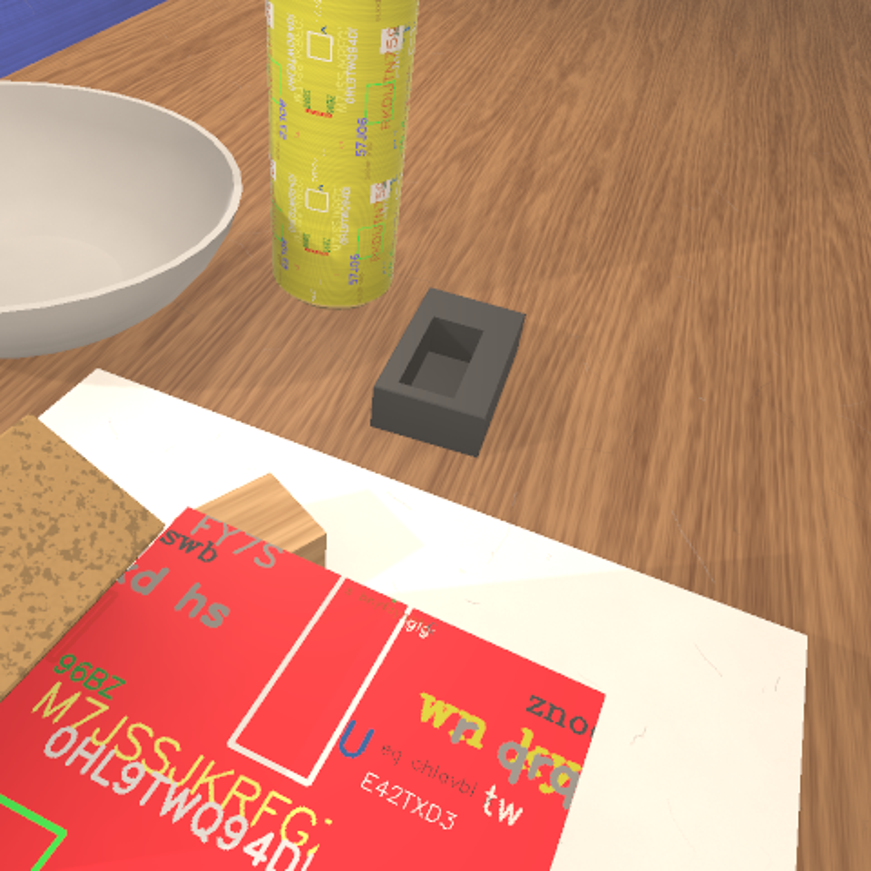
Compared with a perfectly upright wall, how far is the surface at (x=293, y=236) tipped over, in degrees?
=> approx. 0°
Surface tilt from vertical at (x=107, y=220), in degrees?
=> approx. 57°
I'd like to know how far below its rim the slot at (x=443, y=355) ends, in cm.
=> approx. 2 cm
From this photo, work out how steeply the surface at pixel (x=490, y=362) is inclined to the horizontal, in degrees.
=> approx. 0°
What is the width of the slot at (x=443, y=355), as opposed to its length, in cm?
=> approx. 2 cm
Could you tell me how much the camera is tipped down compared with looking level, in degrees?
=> approx. 44°
